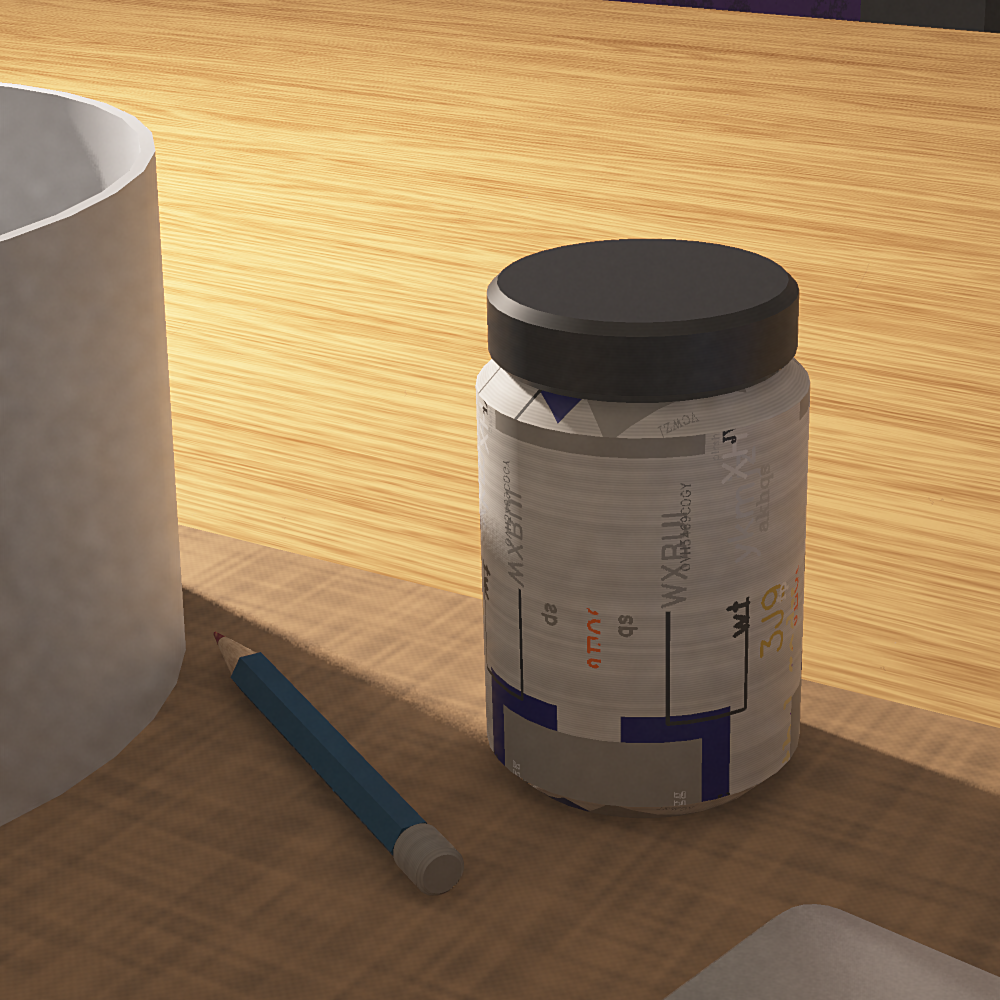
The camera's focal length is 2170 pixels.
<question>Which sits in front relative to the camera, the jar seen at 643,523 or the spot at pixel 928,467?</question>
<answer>jar seen at 643,523</answer>
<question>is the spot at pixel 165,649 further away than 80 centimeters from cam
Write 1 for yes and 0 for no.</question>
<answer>0</answer>
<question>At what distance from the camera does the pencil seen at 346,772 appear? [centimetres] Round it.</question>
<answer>42</answer>
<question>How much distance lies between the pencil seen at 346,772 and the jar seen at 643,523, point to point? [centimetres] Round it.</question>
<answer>8</answer>
